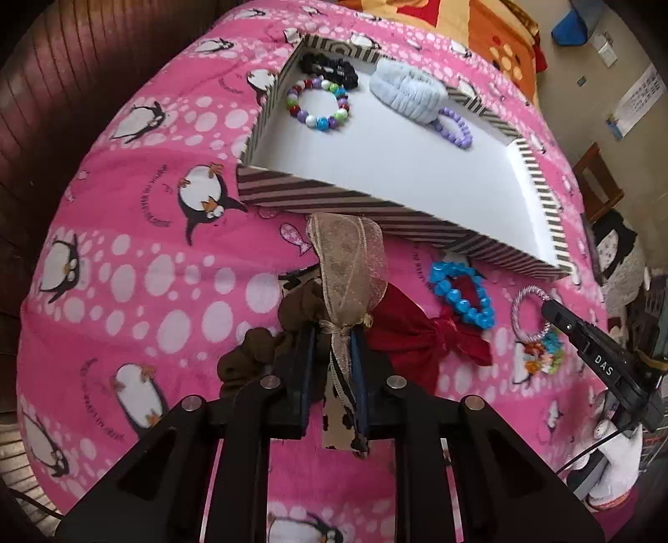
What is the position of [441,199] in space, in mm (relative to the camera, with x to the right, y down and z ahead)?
(95, -64, 200)

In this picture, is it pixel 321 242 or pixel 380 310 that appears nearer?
pixel 321 242

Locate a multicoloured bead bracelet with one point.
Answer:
(319, 103)

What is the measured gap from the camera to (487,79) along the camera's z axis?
1.085 feet

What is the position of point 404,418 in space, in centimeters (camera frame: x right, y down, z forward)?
(2.1, 4.2, 6.3)

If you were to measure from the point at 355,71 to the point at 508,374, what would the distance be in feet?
1.105

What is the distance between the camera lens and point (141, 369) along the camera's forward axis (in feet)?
0.345

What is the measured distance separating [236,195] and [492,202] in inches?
9.64

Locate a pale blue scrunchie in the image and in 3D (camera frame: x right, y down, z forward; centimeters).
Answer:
[408, 90], at (7.7, -18.1, 19.9)

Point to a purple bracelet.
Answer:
[455,127]

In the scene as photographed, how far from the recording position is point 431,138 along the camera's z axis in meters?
0.226

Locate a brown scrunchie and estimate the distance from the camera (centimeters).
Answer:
(254, 354), 11.9 centimeters

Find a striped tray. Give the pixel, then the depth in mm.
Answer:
(317, 196), 135 mm

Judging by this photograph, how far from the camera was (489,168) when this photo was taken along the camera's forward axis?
0.247m

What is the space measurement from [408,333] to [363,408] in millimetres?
78

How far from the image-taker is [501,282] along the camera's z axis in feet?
0.646

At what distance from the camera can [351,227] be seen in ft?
0.395

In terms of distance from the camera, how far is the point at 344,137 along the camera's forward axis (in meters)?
0.190

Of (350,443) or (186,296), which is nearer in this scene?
(350,443)

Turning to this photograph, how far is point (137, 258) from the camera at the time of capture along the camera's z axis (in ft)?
0.395

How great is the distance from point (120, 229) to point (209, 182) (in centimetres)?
6.8

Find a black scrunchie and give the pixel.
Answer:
[329,69]
